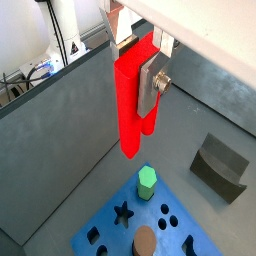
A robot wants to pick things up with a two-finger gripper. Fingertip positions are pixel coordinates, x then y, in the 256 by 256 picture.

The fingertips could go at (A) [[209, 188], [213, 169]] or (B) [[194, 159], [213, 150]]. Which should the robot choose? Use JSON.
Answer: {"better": "A", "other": "off_balance"}

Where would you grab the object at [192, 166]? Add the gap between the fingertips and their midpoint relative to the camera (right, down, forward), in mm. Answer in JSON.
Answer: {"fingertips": [[217, 193], [225, 174]], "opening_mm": 53, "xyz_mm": [250, 107, 403]}

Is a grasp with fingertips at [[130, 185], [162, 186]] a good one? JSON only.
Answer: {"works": true}

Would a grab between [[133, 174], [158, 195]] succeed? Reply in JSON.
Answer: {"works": true}

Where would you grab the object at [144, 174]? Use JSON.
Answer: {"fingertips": [[133, 179], [159, 189]]}

